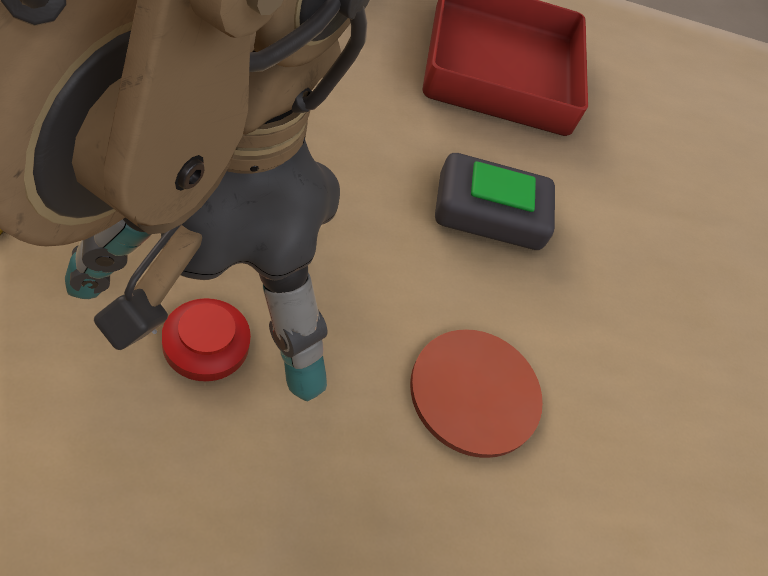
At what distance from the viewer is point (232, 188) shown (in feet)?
1.078

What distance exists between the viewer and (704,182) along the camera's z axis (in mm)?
658

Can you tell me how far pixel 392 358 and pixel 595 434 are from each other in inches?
5.74

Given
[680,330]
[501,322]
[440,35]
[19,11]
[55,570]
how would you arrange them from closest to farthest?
[19,11]
[55,570]
[501,322]
[680,330]
[440,35]

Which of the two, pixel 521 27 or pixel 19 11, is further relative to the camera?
pixel 521 27

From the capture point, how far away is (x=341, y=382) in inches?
18.45

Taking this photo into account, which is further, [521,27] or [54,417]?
[521,27]

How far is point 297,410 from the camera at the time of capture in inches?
17.78

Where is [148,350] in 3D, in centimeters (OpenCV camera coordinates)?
(-14.6, 3.9, 45.1)

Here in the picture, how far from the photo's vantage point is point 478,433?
0.464 meters

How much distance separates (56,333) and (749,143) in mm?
634

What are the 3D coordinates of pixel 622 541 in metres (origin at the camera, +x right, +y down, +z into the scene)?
(0.148, 0.157, 0.453)

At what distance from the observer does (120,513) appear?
0.396 metres

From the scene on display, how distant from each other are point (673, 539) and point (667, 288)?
201 mm

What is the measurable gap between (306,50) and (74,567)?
0.288 meters

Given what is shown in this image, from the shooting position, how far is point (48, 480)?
15.64 inches

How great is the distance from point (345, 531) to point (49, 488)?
0.164 m

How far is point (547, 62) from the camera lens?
694 millimetres

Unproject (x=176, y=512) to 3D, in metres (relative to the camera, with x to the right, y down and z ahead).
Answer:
(-0.115, 0.124, 0.403)

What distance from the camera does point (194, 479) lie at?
415mm

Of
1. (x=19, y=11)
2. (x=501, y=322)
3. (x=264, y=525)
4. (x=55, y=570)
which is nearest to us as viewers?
(x=19, y=11)

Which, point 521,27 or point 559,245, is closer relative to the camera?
point 559,245

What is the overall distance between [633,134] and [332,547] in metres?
0.467
